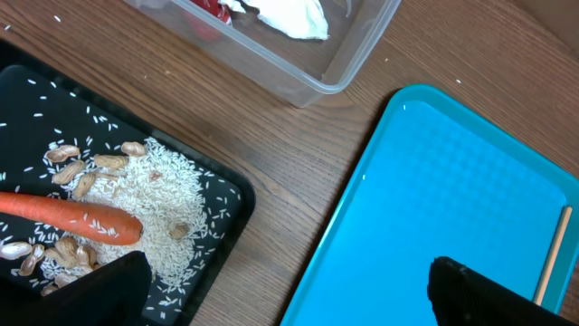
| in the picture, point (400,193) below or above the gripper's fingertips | Above. |
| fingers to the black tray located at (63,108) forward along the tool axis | 19.7 cm. |
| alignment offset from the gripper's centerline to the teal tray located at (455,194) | 19.8 cm to the right and 11.5 cm down. |
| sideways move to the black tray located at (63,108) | 21.3 cm to the left. |
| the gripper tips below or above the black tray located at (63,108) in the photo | Below. |
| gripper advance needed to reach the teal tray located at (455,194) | 22.9 cm. |
